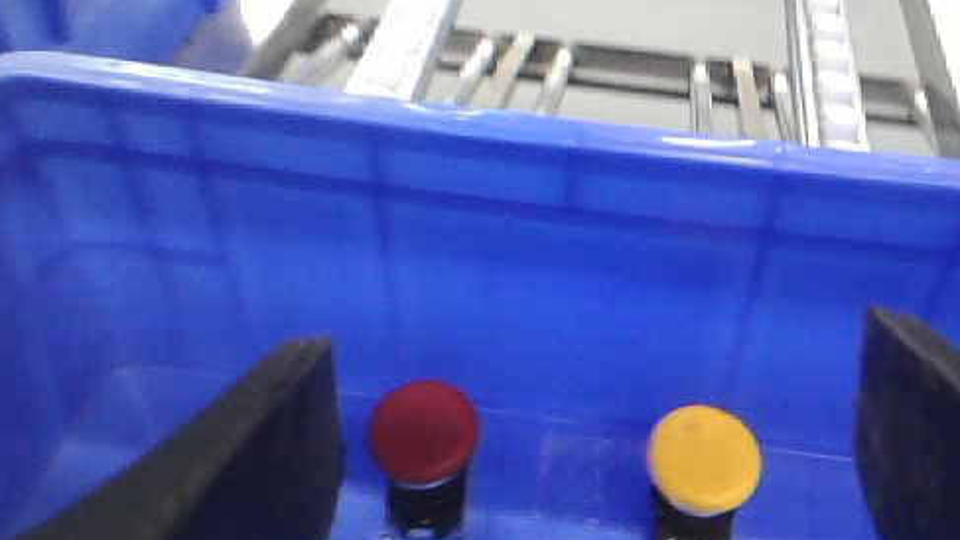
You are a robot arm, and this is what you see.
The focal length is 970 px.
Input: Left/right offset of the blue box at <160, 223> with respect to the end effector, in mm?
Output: 164mm to the left
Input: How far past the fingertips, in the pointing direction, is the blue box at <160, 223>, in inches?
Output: 9.4in
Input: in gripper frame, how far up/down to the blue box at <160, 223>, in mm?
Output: 92mm down
